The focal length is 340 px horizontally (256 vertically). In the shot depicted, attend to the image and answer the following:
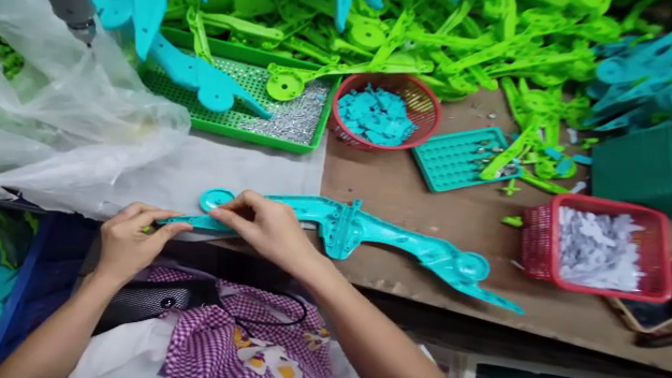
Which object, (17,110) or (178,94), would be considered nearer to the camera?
(17,110)

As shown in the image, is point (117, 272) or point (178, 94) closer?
point (117, 272)

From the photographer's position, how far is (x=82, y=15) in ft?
0.802

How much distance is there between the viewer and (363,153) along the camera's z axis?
49.9cm

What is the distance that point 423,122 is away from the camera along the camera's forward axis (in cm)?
53.2

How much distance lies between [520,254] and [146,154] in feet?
1.643

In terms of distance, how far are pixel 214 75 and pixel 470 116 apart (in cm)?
36.6

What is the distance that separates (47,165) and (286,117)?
0.294m

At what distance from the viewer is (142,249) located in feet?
1.030

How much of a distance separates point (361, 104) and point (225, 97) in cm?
19.1

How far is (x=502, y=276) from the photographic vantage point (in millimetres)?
529

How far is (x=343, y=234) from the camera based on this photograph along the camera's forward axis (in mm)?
438

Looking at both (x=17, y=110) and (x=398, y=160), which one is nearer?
(x=17, y=110)

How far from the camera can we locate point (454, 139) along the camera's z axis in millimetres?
552

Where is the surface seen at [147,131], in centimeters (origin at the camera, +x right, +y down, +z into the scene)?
(-20.6, -8.9, 34.6)

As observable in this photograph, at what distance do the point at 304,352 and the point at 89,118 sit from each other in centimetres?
47.6

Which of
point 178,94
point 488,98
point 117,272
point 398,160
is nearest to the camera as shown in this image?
point 117,272

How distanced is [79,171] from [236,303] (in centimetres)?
31.8

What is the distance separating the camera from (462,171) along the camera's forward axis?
540 mm

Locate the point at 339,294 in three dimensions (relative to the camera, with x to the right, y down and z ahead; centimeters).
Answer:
(0.2, 13.4, 34.2)

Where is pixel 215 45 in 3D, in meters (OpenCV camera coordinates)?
(-0.148, -0.239, 0.424)

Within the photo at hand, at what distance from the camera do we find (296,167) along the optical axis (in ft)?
1.470

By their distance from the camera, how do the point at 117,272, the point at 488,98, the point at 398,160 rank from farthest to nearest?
1. the point at 488,98
2. the point at 398,160
3. the point at 117,272
